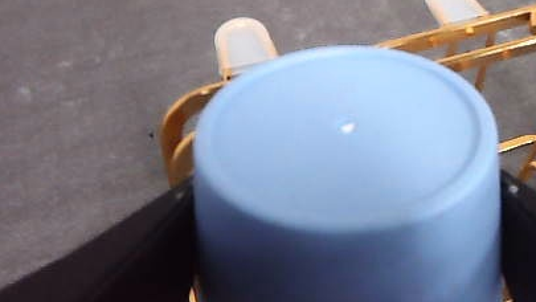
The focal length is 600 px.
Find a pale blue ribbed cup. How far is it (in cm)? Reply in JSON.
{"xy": [347, 196], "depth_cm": 9.0}
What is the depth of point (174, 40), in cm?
43.5
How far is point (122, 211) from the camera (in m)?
0.329
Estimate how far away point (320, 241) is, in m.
0.086
